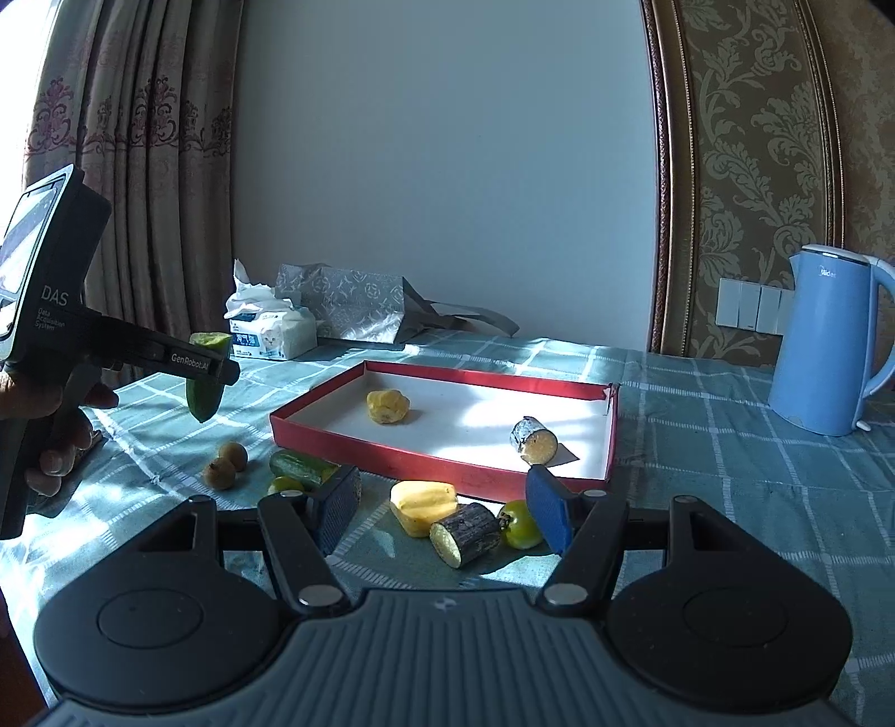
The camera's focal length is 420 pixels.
[request] Tell me if the silver-skinned chunk at pixel (535,439) would slide into a 0.07 meters opening without touching the sides.
1: Yes
2: No
[reply] 1
[request] Give me the depth of the dark-skinned chunk at pixel (466,534).
1: 0.240 meters
2: 0.424 meters
3: 0.749 meters
4: 1.323 meters
[reply] 1
[request] What's the range from the camera to the grey gift bag at pixel (350,307)?
1: 0.718 meters
2: 1.064 meters
[reply] 1
[request] closest to cam between the tissue pack at pixel (272,330) and the silver-skinned chunk at pixel (535,439)?
1: the silver-skinned chunk
2: the tissue pack
[reply] 1
